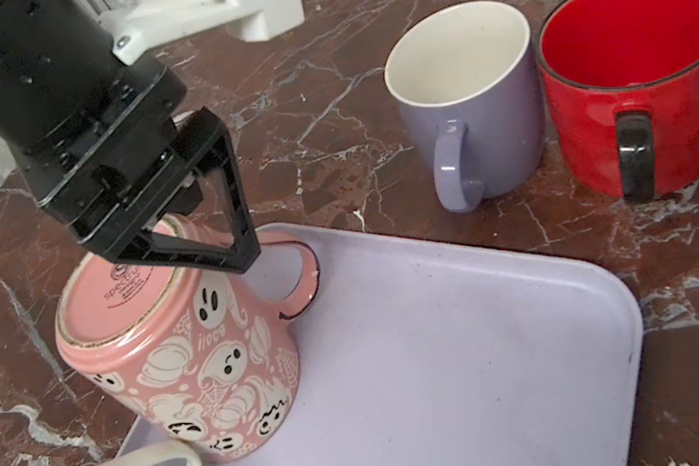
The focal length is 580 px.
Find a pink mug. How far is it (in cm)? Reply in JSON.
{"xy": [195, 364], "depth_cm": 28.1}
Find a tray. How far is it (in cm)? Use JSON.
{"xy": [453, 463], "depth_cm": 28.3}
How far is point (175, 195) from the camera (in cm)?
22.8
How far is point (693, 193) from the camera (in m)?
0.318
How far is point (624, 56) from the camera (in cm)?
34.6
